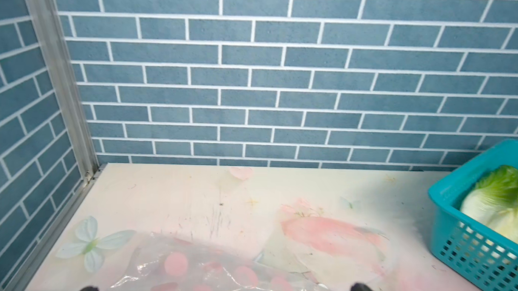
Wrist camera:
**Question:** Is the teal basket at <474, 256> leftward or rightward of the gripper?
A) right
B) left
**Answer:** A)

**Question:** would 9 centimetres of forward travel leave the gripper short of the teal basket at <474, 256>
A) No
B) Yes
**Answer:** B)

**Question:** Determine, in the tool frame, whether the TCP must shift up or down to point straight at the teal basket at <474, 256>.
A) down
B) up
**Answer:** A)

